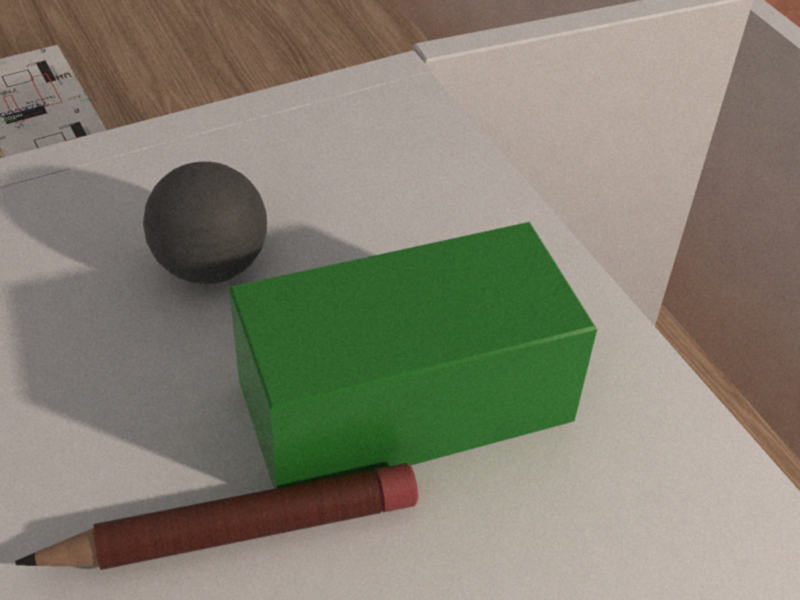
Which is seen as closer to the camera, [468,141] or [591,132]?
[468,141]

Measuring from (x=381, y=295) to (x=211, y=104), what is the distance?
163mm

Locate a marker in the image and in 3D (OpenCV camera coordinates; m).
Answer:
[233, 519], at (-0.044, 0.058, 0.296)

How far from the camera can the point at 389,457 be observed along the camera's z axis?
0.32 meters

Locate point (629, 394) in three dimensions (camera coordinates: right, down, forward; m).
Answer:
(0.071, 0.029, 0.346)

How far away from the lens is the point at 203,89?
1.15 meters

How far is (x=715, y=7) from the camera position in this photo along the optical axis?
50.6cm

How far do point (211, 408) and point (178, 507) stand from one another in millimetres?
43

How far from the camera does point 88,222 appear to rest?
15.35 inches

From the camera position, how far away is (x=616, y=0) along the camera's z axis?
1076 millimetres

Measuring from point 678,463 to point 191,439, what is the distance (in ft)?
0.47

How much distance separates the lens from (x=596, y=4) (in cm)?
110.9

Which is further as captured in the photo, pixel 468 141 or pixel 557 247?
pixel 468 141

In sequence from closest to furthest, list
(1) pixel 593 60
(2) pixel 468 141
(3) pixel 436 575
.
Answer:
(3) pixel 436 575 → (2) pixel 468 141 → (1) pixel 593 60

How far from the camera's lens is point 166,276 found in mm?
373

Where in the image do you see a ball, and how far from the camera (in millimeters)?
(205, 222), 343 millimeters

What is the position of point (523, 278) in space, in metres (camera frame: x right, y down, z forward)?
(0.035, -0.006, 0.318)

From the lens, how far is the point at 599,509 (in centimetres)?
31.6

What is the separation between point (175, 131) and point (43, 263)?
0.08 meters
